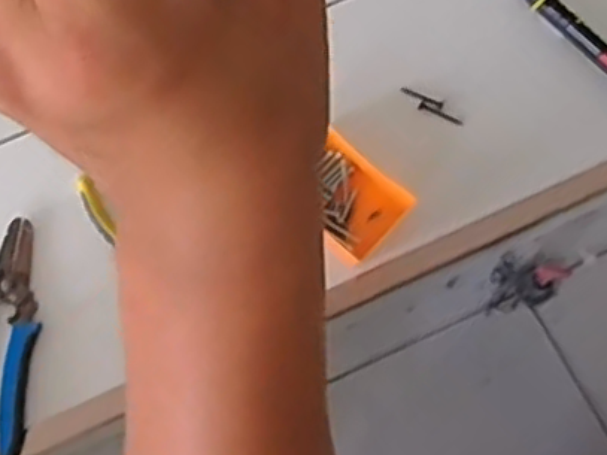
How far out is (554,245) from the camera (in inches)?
33.45

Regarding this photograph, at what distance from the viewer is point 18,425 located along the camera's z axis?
0.577 meters

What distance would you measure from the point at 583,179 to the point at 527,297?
0.603 ft

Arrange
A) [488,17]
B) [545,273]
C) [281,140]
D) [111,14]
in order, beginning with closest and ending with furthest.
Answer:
[111,14], [281,140], [488,17], [545,273]

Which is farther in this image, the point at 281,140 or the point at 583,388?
the point at 583,388

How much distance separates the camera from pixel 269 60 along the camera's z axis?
0.200m

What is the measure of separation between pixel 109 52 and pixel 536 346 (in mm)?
711

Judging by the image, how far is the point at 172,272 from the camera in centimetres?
23.3

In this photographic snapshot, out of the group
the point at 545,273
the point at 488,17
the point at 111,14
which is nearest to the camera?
the point at 111,14

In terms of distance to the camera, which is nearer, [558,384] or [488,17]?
[488,17]

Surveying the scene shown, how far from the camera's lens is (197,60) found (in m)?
0.181

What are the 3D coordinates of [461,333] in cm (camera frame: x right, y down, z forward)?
(13.7, 9.3, 82.2)

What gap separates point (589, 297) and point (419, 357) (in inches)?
6.28

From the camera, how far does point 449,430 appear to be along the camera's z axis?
80.6cm

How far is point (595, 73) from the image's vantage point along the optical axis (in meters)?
0.681

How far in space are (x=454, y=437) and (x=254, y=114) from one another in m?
0.653

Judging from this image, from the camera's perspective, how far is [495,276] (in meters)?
0.833

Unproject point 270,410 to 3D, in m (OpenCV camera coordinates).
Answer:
(-0.010, 0.049, 0.240)

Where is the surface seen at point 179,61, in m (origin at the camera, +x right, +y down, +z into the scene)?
(-0.026, -0.035, 0.178)

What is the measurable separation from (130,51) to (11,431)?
1.534ft

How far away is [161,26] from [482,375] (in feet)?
2.266

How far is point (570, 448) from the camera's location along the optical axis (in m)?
0.808

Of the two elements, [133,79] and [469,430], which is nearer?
[133,79]
